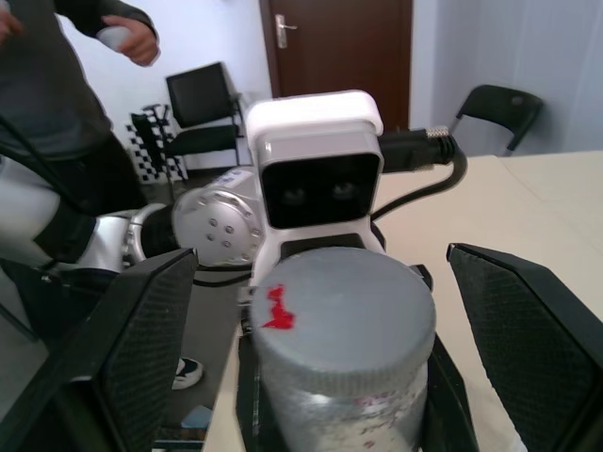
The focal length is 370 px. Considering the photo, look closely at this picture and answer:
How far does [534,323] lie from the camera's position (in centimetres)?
6.8

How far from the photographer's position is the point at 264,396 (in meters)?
0.096

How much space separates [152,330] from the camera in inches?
2.79

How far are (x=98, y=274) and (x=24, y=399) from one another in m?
0.250

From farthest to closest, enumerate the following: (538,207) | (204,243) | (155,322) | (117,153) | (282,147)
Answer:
(117,153), (538,207), (204,243), (282,147), (155,322)

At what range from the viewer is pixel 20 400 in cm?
5.3

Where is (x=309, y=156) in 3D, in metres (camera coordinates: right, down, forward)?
(0.005, -0.020, 0.113)

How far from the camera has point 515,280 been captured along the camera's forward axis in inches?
2.88

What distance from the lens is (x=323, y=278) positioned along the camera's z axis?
9.1 centimetres

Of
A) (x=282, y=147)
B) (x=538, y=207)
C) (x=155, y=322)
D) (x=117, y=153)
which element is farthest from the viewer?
(x=117, y=153)

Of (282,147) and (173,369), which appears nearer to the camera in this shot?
(173,369)

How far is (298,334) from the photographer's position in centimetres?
7.6

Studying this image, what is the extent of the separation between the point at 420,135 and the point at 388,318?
8.7cm

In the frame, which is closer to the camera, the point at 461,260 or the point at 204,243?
the point at 461,260

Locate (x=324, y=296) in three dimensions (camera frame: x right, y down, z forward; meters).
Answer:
(0.007, 0.017, 0.085)

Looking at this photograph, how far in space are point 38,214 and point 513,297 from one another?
292 millimetres

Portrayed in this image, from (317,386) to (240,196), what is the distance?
0.172 metres

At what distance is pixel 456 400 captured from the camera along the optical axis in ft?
0.311

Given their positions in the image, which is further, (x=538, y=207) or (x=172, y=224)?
(x=538, y=207)

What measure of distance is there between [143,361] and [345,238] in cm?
9.5

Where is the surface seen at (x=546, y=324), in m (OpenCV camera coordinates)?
(0.045, 0.018, 0.065)

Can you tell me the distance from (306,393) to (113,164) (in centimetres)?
92.1

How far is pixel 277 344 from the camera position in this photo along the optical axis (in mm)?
76
